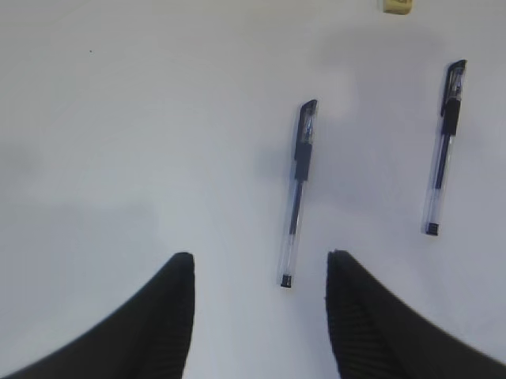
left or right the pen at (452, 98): Right.
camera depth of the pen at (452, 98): 32.2 centimeters.
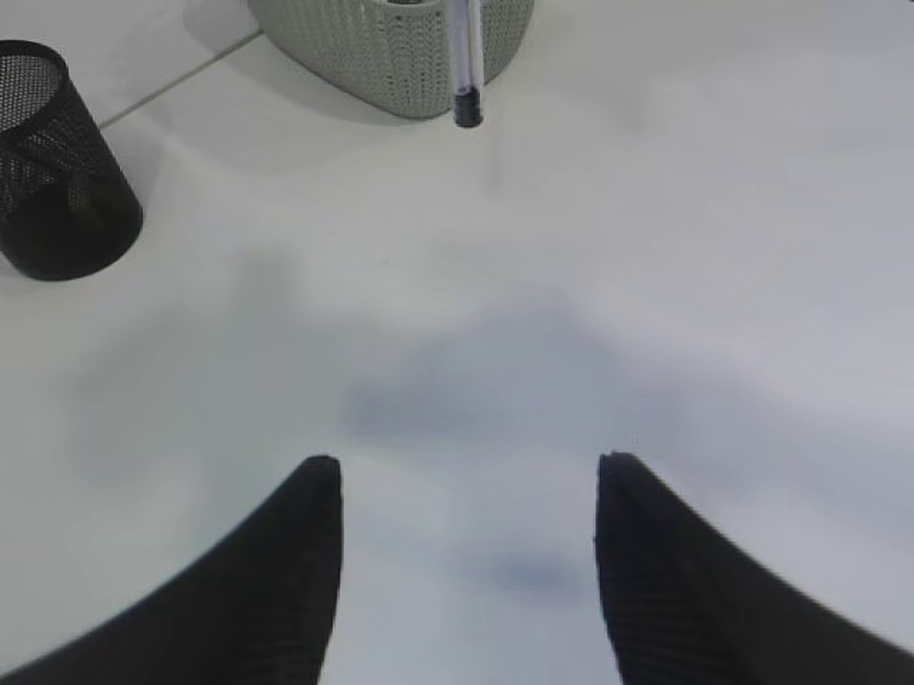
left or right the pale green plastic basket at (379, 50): Left.
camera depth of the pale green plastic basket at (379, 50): 43.9 centimeters.
